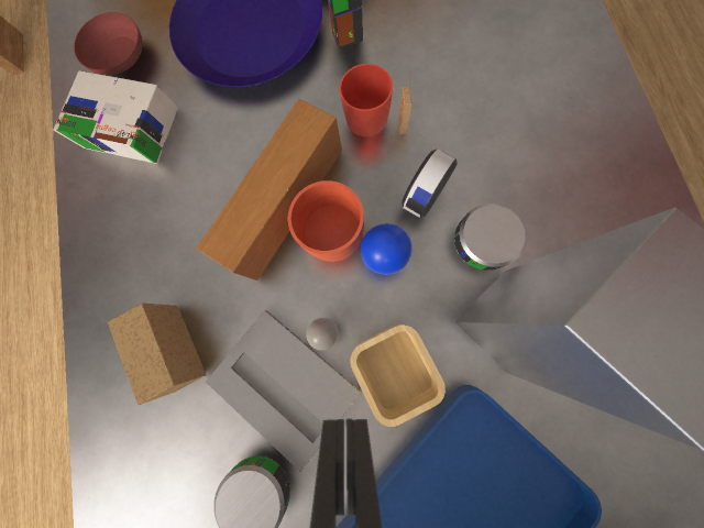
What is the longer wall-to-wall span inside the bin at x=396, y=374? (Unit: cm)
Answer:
8.3
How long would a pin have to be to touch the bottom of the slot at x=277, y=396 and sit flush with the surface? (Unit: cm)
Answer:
0.6
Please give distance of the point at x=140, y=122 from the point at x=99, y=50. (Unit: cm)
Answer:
22.2
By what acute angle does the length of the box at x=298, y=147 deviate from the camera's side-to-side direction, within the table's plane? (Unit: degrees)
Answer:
59
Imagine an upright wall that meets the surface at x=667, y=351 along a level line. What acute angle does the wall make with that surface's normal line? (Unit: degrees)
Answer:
0
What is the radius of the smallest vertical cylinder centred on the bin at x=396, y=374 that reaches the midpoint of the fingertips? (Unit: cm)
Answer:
4.3
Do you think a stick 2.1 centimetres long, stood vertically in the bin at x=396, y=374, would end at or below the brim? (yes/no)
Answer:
yes
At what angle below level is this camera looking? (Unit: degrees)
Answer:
79
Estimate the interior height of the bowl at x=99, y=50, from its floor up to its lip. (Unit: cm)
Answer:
2.6
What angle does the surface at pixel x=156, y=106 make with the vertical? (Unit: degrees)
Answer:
0
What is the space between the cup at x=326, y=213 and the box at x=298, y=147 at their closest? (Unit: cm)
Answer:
0.9
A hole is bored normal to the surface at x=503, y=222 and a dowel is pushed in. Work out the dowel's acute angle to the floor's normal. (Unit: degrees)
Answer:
0
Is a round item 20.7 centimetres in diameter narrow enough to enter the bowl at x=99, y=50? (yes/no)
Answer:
no
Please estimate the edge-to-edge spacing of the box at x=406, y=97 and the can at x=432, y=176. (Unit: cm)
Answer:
6.5
